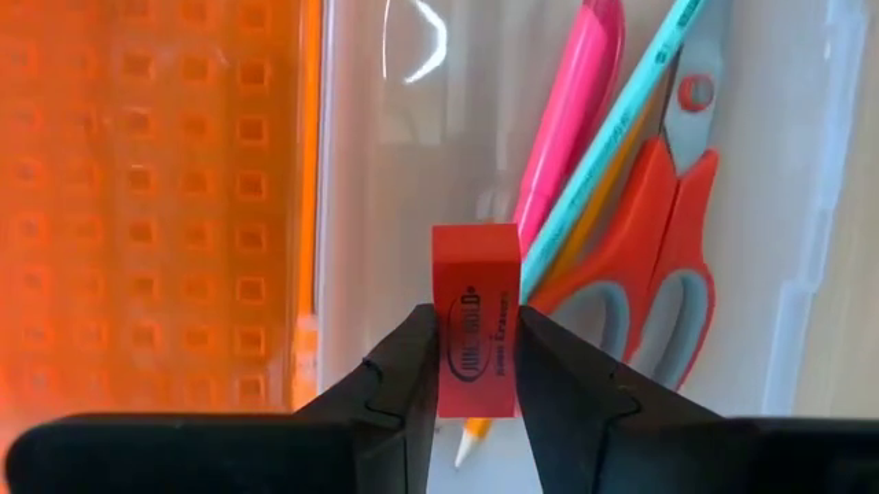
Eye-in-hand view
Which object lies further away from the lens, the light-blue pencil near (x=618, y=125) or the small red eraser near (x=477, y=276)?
the light-blue pencil
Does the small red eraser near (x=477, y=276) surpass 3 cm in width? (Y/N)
N
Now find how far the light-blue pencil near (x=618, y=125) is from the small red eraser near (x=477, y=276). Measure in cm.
approximately 6.9 cm
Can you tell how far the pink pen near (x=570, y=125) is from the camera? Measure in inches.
approximately 5.1 in
